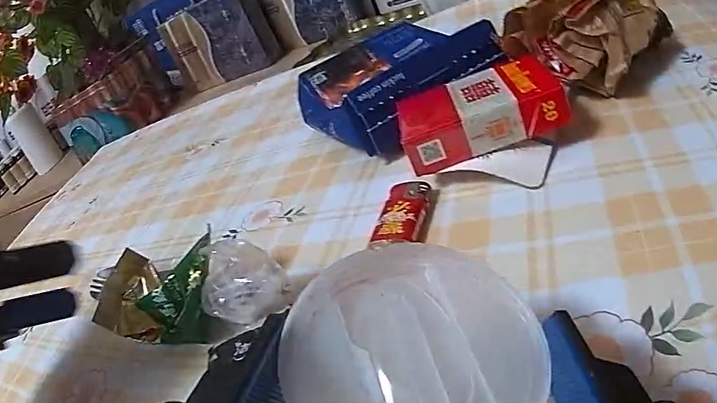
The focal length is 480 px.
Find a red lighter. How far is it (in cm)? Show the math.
Location: (403, 212)
Edge pixels: (382, 208), (430, 222)
Span in pixels = sqrt((430 - 382)^2 + (222 - 208)^2) = 50 px
Physical span ≈ 2.6 cm
Distance from the camera = focal length * physical span / span in pixels = 480 * 2.6 / 50 = 25.0 cm
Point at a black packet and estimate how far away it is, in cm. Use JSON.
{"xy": [242, 358], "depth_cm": 9.4}
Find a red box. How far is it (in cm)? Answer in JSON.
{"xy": [484, 115], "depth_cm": 23.5}
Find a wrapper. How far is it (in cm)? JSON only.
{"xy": [161, 297], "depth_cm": 21.0}
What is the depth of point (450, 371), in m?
0.107
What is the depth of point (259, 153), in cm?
39.2
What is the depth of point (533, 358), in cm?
11.4
